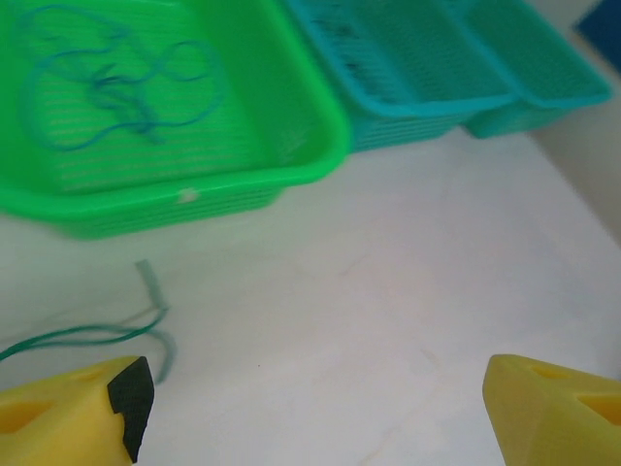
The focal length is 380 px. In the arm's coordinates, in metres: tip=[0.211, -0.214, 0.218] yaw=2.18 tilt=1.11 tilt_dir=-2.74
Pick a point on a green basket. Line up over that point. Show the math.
Green basket: at (270, 133)
Spot straight below the gripper: (198, 452)
Error right in the picture: about 0.019 m
Error up in the picture: about 0.276 m
Picture right, in the arm's axes = (cos(yaw), sin(yaw)) = (cos(2.18), sin(2.18)) = (-0.572, 0.820)
Picture up, in the arm's axes = (-sin(yaw), cos(yaw)) = (-0.820, -0.572)
Move = error right * picture right + error up * picture up = 0.019 * (-0.572, 0.820) + 0.276 * (-0.820, -0.572) = (-0.237, -0.142) m
Goal = tip + move = (0.211, -0.214) + (-0.237, -0.142) = (-0.026, -0.356) m
Distance to move = sqrt((-0.237)^2 + (-0.142)^2) = 0.276 m
Lined up before moving (within 0.02 m)? 0.276 >= 0.02, so no
